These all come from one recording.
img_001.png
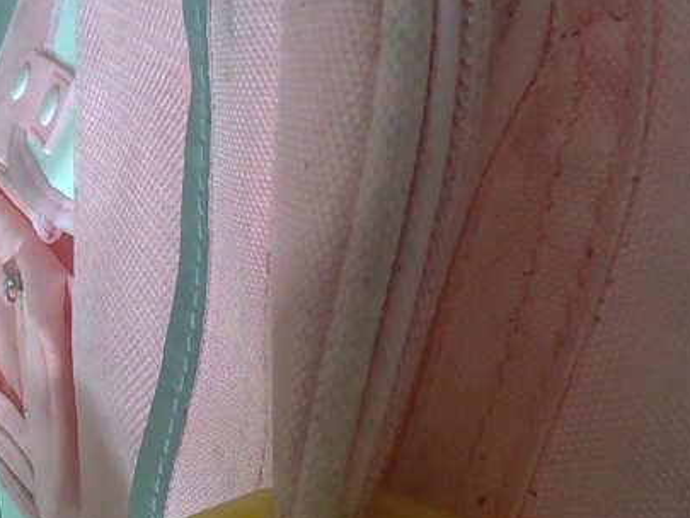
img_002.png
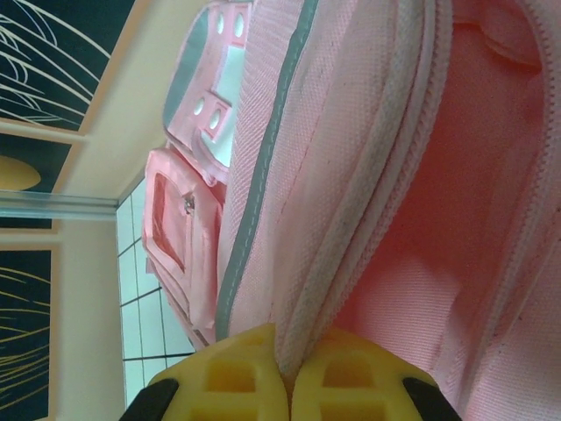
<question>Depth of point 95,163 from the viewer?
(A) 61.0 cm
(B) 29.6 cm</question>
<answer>(A)</answer>
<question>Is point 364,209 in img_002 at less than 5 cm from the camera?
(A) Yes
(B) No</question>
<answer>(B)</answer>
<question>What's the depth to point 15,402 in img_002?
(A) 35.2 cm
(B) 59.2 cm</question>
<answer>(B)</answer>
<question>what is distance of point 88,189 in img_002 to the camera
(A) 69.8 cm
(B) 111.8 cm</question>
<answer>(A)</answer>
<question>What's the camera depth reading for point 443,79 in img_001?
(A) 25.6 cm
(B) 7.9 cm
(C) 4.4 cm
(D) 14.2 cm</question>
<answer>(B)</answer>
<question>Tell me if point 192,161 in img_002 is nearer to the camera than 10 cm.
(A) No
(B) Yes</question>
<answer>(A)</answer>
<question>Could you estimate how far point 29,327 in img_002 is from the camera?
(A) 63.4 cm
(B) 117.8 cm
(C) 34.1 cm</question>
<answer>(A)</answer>
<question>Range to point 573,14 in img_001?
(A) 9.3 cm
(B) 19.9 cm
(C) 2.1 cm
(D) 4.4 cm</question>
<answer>(A)</answer>
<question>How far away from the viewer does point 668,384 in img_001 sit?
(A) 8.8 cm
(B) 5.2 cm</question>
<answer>(A)</answer>
